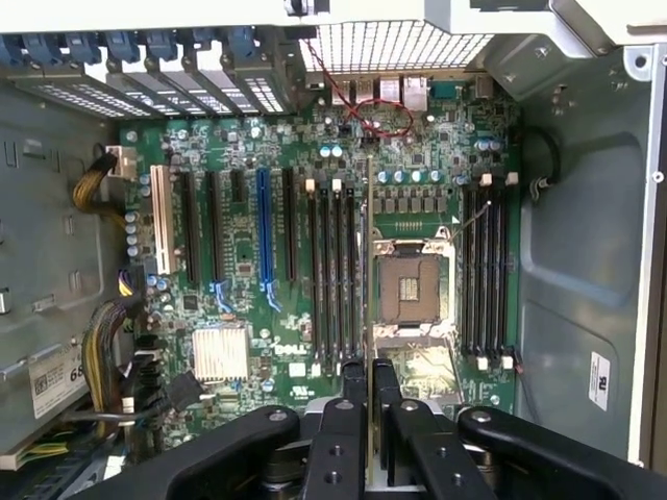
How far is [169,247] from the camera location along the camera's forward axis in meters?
0.329

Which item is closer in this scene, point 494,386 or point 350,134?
point 350,134

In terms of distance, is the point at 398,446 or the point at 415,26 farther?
the point at 415,26

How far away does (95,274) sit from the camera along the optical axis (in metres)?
0.306

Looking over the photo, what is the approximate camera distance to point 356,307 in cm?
34.1

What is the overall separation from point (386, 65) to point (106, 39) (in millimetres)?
167

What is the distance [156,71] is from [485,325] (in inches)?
11.78

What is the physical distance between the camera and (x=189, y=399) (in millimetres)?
301

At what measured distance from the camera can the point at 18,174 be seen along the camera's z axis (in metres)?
0.234

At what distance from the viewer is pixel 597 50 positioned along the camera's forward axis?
0.188m

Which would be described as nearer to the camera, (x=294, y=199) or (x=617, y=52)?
(x=617, y=52)

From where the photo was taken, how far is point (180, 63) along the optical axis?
0.219m

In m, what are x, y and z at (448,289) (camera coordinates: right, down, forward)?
(0.096, 0.028, 0.339)

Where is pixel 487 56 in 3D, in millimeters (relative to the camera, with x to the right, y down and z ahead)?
(100, -128, 264)

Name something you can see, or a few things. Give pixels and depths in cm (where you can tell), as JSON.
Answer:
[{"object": "processor socket", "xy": [408, 289], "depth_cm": 33.9}, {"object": "ram", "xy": [367, 239]}]

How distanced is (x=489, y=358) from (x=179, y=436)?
27.5 centimetres

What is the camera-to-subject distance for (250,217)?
336 mm

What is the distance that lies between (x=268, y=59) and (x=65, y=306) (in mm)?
208
